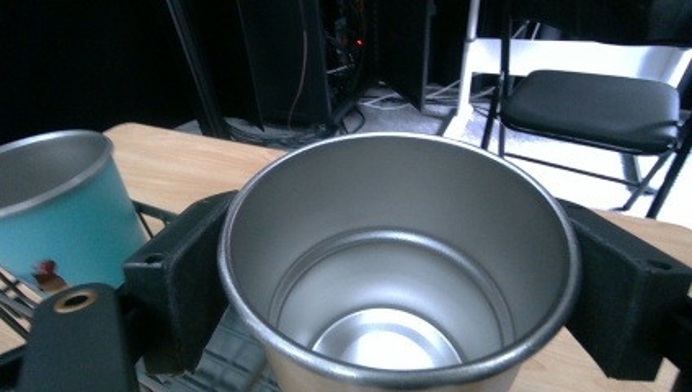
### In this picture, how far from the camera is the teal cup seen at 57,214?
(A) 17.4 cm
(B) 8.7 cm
A

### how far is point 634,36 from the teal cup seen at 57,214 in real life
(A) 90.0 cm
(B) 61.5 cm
A

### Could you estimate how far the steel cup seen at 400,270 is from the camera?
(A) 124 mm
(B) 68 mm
A

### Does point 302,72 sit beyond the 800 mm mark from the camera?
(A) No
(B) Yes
B

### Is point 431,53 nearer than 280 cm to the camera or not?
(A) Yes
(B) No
A

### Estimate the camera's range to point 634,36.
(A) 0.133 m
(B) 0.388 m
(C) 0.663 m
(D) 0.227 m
C

